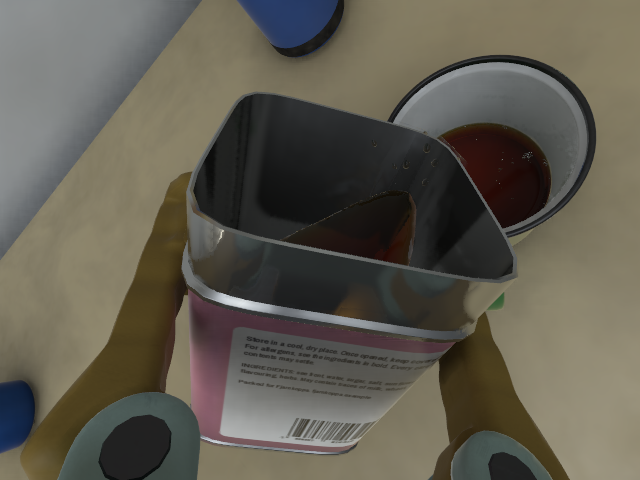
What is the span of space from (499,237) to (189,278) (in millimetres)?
73

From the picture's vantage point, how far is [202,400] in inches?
4.18

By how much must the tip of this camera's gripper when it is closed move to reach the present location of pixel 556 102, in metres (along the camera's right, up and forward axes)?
(0.106, 0.057, 0.010)

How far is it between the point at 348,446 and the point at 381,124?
12.6 cm

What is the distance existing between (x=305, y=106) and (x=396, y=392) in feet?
0.318

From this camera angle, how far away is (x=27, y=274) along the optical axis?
1.436ft

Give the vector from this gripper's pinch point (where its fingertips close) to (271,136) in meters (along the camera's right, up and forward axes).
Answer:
(-0.017, 0.034, -0.016)

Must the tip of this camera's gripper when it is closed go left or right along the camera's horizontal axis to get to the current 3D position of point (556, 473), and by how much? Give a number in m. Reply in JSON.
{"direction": "right", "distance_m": 0.047}

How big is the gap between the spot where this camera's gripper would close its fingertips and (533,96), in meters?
0.124

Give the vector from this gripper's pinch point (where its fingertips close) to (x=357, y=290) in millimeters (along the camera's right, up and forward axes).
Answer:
(8, -14, -70)

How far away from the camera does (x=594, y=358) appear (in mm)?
180

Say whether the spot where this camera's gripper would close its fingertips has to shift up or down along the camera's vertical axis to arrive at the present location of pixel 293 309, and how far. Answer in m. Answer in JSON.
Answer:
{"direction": "down", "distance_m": 0.019}

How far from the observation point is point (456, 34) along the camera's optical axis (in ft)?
0.794

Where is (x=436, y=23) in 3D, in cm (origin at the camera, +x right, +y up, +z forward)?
(8.9, 16.5, 25.0)

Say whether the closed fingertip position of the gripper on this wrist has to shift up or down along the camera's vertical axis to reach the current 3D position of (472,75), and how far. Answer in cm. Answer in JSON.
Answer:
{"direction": "up", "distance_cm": 7.6}

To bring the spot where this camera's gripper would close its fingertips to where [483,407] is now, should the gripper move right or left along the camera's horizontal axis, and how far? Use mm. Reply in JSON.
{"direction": "right", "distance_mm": 38}

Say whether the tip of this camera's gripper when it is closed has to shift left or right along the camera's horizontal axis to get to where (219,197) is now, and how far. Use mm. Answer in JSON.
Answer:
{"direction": "left", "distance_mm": 29}

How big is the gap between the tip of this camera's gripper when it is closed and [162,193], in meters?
0.276

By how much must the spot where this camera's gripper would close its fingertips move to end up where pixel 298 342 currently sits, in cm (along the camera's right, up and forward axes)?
(-0.4, -2.8, -5.7)

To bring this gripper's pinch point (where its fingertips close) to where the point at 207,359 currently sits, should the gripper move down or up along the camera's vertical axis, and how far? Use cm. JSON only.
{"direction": "down", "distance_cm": 3.6}
